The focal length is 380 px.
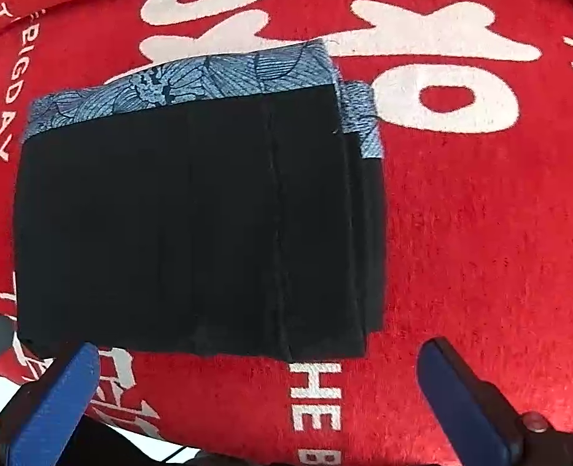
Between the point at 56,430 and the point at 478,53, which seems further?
the point at 478,53

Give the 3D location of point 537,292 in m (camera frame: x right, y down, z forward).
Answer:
(0.202, 0.047, 0.253)

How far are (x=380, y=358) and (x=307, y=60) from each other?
0.714 feet

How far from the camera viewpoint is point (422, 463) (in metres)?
0.288

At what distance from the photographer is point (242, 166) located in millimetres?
229

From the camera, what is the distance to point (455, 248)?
262 millimetres

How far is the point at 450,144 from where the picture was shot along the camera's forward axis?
0.870 ft

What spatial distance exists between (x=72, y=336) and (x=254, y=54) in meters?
0.239

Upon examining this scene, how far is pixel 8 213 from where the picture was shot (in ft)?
1.154

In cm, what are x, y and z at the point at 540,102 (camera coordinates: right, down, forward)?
(21.9, -10.9, 25.5)

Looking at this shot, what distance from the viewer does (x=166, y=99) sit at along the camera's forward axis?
236mm

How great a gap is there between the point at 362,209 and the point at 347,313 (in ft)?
0.202

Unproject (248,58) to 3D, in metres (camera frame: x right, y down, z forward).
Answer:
(-0.023, -0.112, 0.224)

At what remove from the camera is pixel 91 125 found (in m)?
0.240

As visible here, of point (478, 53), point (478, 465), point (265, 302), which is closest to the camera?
point (478, 465)

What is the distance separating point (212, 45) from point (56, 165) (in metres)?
0.171

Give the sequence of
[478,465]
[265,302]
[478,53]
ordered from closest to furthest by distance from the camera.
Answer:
[478,465] → [265,302] → [478,53]

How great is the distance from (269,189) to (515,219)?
0.629ft

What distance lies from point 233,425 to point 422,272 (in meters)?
0.209

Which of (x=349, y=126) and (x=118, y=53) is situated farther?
(x=118, y=53)

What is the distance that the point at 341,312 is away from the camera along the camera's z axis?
0.205 m

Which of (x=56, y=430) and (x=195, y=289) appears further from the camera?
(x=195, y=289)

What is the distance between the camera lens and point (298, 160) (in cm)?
22.3
